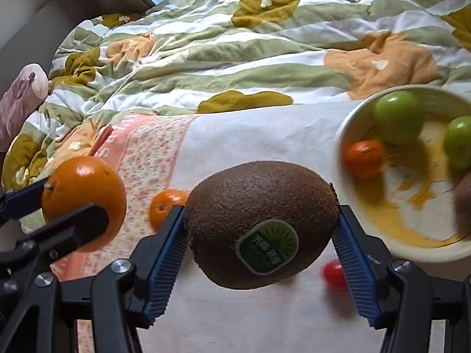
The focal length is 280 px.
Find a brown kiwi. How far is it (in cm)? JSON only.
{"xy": [261, 222], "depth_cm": 9.0}
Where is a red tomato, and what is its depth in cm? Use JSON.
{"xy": [333, 274], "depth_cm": 20.4}
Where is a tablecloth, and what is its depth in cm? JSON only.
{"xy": [259, 352], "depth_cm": 19.6}
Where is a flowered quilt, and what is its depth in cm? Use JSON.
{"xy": [259, 47], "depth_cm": 76.7}
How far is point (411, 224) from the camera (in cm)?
22.3
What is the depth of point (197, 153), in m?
0.361
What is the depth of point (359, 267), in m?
0.079
